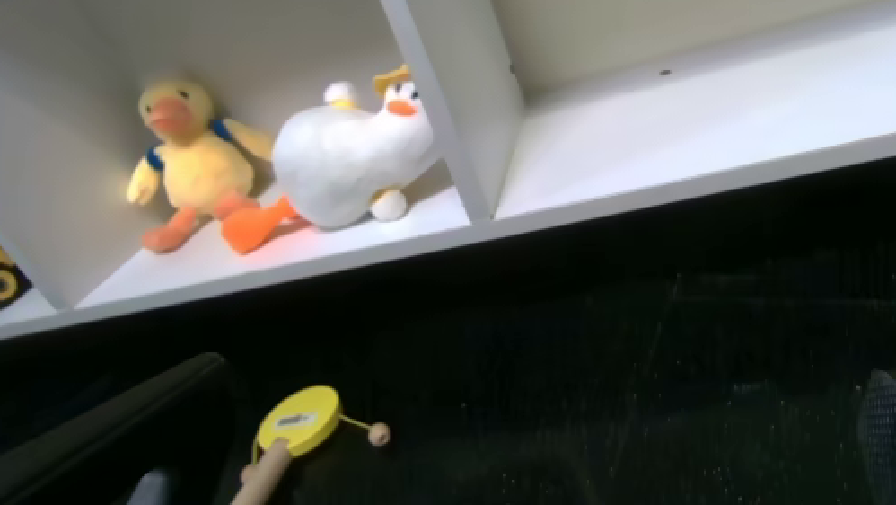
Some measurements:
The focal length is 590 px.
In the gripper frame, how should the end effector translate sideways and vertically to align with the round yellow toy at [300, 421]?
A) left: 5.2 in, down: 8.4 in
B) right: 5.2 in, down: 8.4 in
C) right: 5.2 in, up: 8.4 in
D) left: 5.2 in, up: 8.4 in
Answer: A
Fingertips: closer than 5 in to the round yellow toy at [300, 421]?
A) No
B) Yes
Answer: A
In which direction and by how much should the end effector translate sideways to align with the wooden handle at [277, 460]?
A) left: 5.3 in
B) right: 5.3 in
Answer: A
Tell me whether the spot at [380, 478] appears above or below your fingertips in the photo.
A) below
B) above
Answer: A
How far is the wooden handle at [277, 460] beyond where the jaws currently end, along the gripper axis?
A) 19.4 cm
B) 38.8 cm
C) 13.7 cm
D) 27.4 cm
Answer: C
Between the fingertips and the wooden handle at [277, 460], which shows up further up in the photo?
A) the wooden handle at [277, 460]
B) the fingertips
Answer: B
